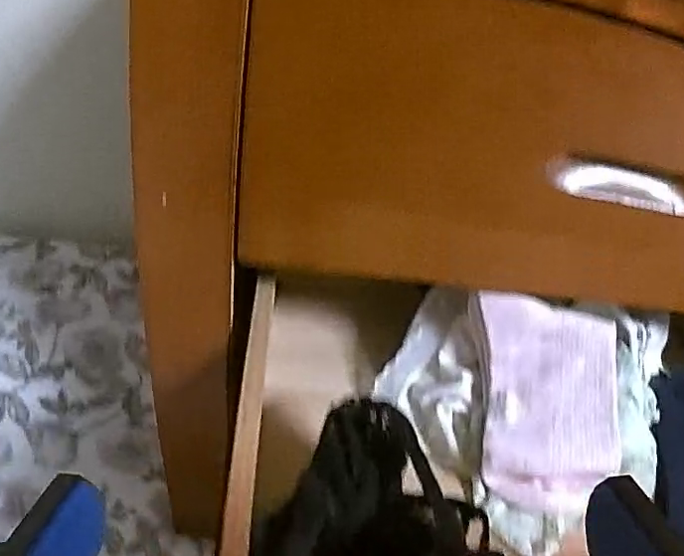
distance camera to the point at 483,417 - 13.4 in.
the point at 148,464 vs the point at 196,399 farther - The point at 148,464.
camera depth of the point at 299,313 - 16.6 in.
